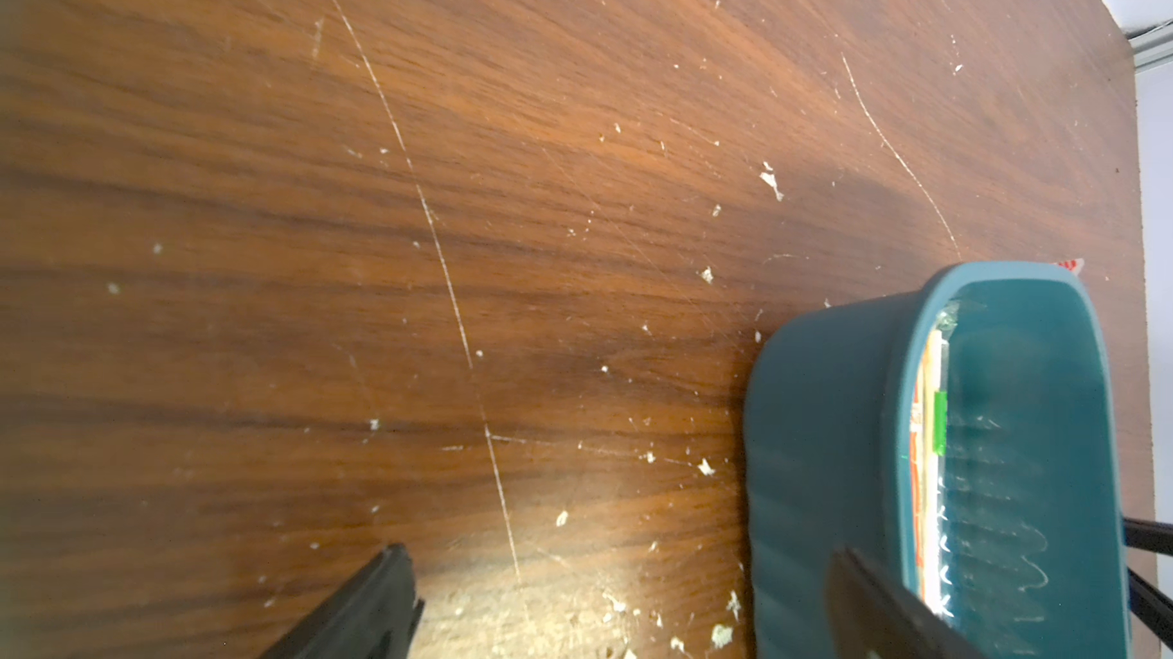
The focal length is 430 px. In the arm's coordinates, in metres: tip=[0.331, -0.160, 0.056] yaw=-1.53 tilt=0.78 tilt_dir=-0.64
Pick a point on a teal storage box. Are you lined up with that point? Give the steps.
Teal storage box: at (1030, 528)
Where the gripper would land, going straight down: (549, 501)
Offset right in the picture ≈ 0.222 m
Offset up in the picture ≈ -0.036 m
Picture right, in the arm's axes = (cos(yaw), sin(yaw)) = (cos(-1.53), sin(-1.53)) = (0.041, -0.999)
Picture up, in the arm's axes = (-sin(yaw), cos(yaw)) = (0.999, 0.041)
Move = offset right × picture right + offset up × picture up = 0.222 × (0.041, -0.999) + (-0.036) × (0.999, 0.041) = (-0.027, -0.223) m
Goal = tip + move = (0.331, -0.160) + (-0.027, -0.223) = (0.304, -0.383) m
Distance to move = √((-0.027)² + (-0.223)²) = 0.225 m
Lined up (within 0.02 m)? 0.225 ≥ 0.02, so no
